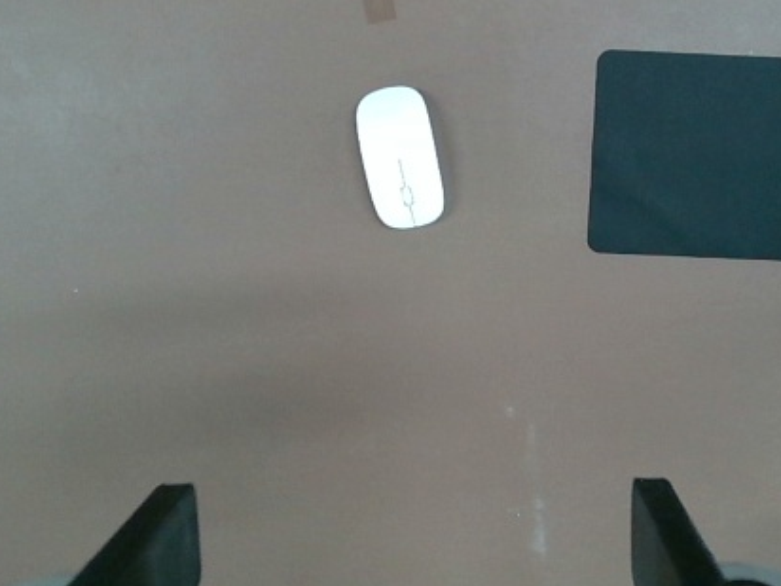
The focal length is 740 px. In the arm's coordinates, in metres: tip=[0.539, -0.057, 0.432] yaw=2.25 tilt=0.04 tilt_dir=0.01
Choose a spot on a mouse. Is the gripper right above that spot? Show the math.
Mouse: at (400, 156)
Going straight down, the gripper lands at: (467, 226)
Offset right in the image ~ -0.050 m
Offset up in the image ~ 0.059 m
Image right, in the arm's axes = (cos(yaw), sin(yaw)) = (cos(2.25), sin(2.25)) = (-0.628, 0.778)
Image up, in the arm's axes = (-sin(yaw), cos(yaw)) = (-0.778, -0.628)
Move = offset right * image right + offset up * image up = -0.050 * (-0.628, 0.778) + 0.059 * (-0.778, -0.628) = (-0.015, -0.076) m
New position = tip + move = (0.539, -0.057) + (-0.015, -0.076) = (0.524, -0.133) m
Length of the move = sqrt((-0.015)**2 + (-0.076)**2) = 0.077 m
Lined up (within 0.02 m)? 0.077 >= 0.02, so no
